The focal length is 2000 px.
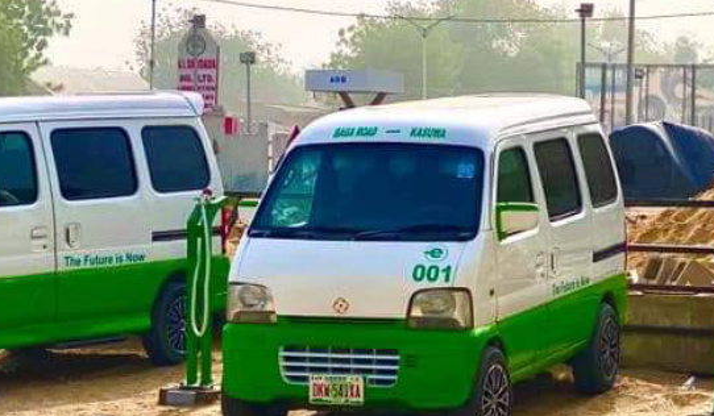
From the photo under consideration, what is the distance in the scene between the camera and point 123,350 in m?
18.7

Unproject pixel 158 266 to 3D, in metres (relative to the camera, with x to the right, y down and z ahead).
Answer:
(-1.68, 0.50, 16.97)

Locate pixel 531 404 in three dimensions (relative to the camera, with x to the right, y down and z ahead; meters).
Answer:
(1.30, 1.47, 14.85)

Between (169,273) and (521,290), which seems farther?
(169,273)

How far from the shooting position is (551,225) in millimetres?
13824

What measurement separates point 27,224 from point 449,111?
402 centimetres

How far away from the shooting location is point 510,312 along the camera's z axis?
13.0 meters

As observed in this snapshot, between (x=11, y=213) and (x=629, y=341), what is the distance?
5.18 meters

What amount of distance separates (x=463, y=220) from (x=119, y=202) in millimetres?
4641

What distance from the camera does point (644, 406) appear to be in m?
14.7

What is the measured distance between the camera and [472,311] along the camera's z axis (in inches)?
486

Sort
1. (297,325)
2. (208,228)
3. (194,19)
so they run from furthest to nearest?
(194,19) > (208,228) > (297,325)

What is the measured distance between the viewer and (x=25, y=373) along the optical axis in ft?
56.0

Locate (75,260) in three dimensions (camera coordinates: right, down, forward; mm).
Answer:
(-2264, 421, 16195)

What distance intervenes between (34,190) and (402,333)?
186 inches

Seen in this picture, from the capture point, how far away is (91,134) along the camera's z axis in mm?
16447

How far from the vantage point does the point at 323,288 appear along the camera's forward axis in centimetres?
1243

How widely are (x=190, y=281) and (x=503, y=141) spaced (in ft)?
9.93

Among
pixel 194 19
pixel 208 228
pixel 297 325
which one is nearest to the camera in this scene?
pixel 297 325

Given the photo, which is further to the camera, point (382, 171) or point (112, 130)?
point (112, 130)

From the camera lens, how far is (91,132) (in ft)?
54.0

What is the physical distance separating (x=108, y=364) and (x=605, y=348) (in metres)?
4.76
